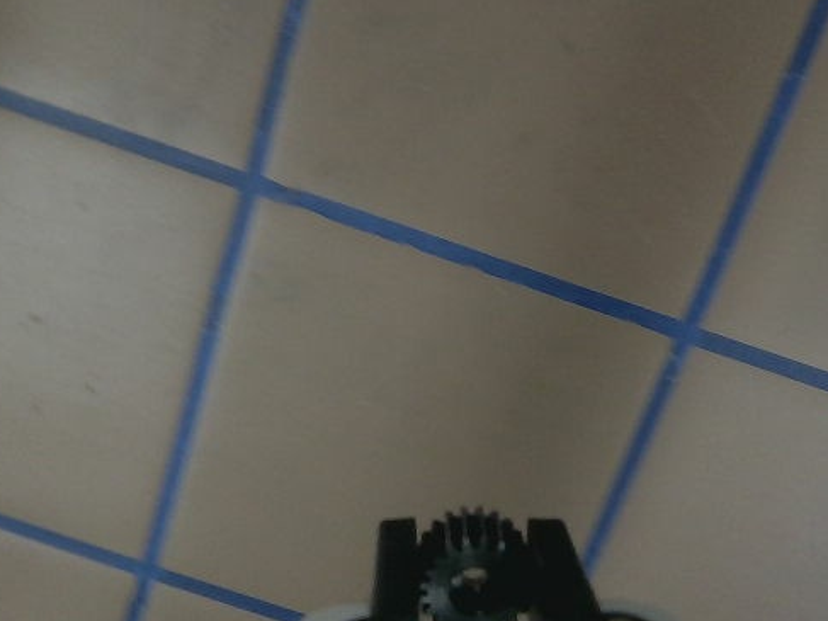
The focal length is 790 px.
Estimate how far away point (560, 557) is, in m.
0.137
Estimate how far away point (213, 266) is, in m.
0.418
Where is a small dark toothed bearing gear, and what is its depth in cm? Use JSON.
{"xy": [475, 552], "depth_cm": 14.1}
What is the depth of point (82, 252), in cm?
42.0
